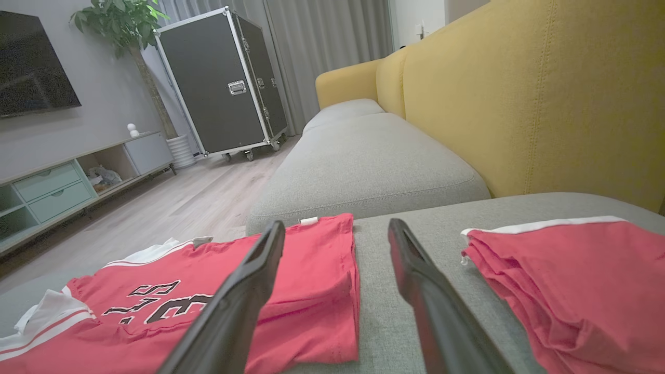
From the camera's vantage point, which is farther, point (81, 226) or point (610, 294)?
point (81, 226)

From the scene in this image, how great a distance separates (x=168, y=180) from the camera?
8.790ft

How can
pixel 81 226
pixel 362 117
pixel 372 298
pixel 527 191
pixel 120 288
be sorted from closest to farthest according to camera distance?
pixel 372 298 → pixel 120 288 → pixel 527 191 → pixel 362 117 → pixel 81 226

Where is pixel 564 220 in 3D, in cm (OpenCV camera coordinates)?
(22.3, 1.3, 24.0)

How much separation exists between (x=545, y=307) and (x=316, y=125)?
161.3 centimetres

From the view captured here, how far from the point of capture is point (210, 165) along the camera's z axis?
2.889 m

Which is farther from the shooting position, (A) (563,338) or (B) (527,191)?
(B) (527,191)

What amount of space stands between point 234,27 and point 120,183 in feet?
5.537

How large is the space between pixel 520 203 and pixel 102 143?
10.550 ft

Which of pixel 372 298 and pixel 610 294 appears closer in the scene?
pixel 610 294

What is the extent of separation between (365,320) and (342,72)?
107.24 inches

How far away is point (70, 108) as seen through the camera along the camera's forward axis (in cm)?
209.9

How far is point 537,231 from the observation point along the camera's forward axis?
0.233 meters

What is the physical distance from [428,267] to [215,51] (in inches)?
108.50

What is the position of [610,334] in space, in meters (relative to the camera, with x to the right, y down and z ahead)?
(0.143, 0.065, 0.123)

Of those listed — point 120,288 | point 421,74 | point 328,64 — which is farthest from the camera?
point 328,64

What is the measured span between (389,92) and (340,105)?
2.160 ft

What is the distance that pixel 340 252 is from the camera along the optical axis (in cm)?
29.8

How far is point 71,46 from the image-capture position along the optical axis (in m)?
2.151

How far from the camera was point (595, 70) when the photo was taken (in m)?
0.367

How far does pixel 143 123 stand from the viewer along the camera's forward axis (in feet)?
9.330

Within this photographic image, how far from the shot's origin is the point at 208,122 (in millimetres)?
2495

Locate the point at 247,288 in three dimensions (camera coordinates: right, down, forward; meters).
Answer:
(-0.026, 0.024, 0.077)
